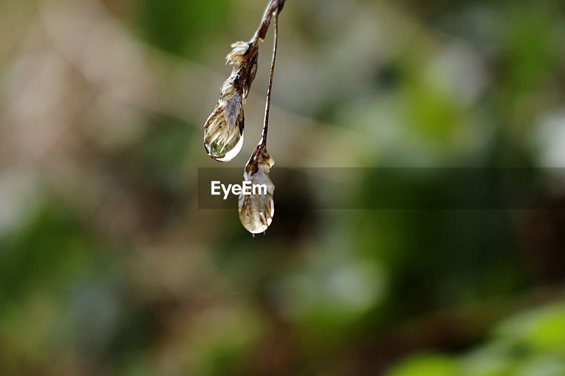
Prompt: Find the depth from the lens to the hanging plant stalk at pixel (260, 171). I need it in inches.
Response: 4.1

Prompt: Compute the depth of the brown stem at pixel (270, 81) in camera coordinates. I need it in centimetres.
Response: 10.3

